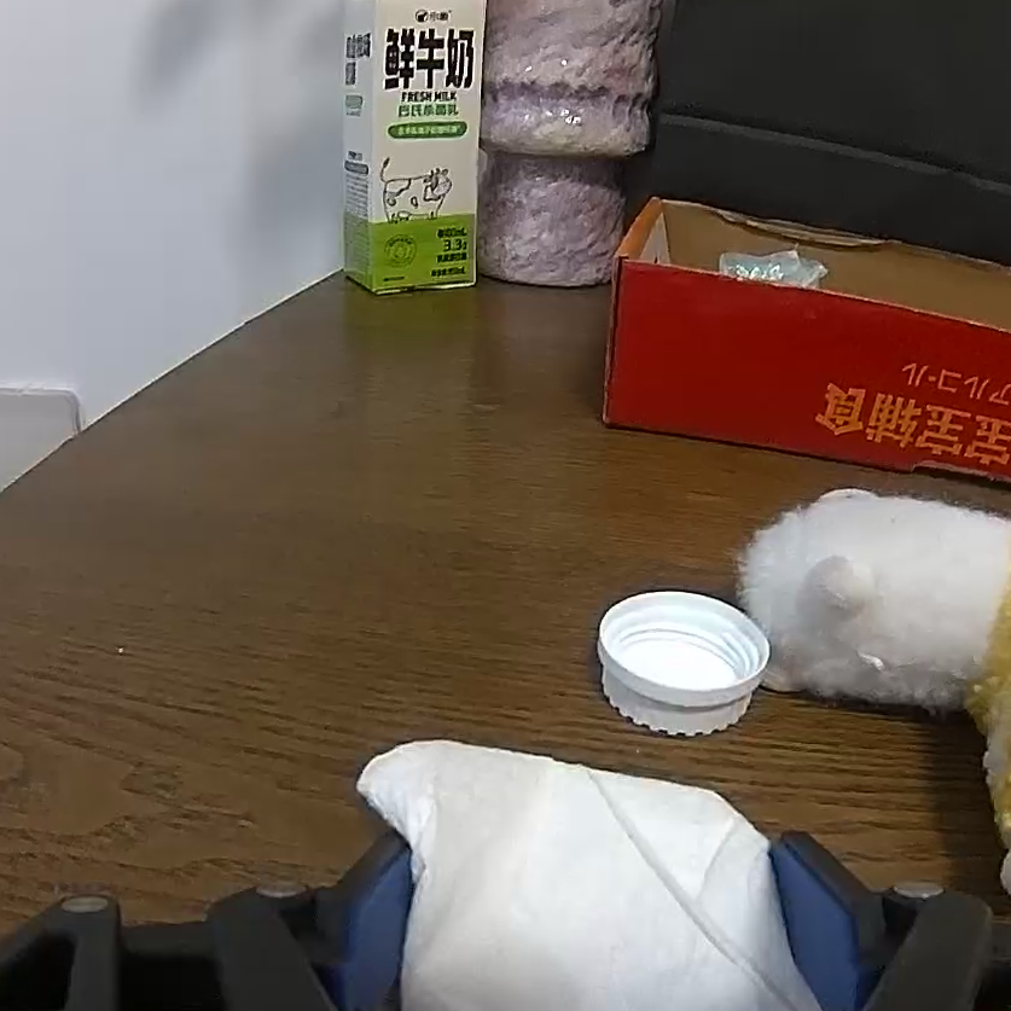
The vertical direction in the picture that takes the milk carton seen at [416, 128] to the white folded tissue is down.
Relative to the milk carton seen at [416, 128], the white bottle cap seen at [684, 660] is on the right in the image.
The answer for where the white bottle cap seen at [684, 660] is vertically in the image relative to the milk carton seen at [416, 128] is down.
